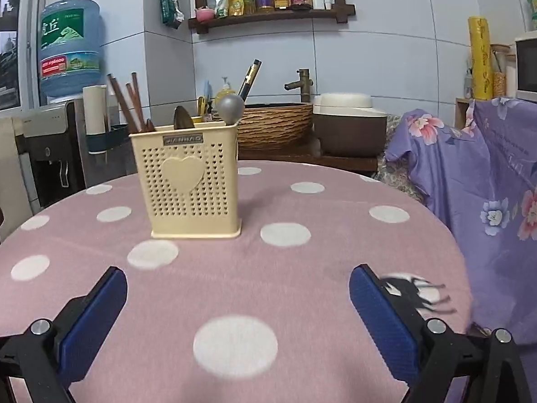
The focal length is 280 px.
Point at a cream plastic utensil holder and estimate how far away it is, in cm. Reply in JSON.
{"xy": [187, 168], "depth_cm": 35.7}
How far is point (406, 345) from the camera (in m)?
0.060
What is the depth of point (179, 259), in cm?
34.3
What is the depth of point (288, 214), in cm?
45.5
